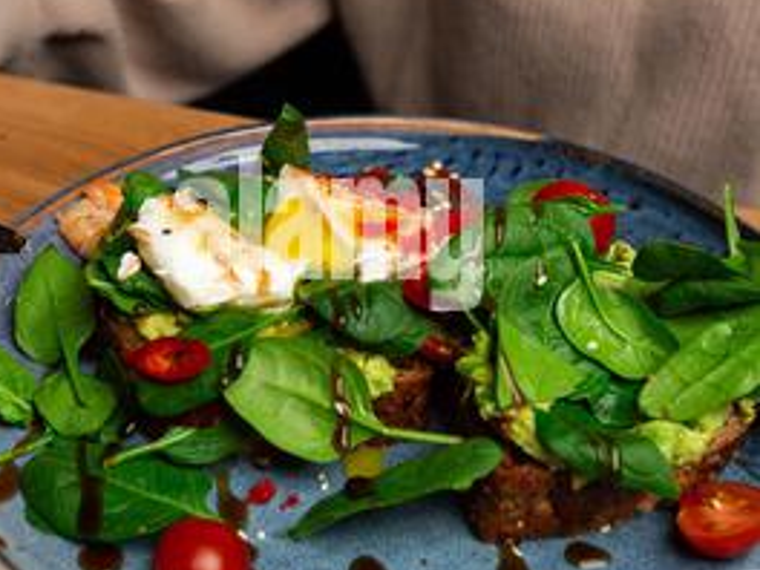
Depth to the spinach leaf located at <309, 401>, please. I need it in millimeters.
690mm
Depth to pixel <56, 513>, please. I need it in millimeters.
663mm
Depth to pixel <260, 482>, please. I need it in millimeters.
705mm
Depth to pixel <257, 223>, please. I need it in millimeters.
737mm
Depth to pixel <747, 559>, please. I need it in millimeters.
665mm
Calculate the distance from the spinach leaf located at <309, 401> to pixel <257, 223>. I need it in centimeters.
7.4cm
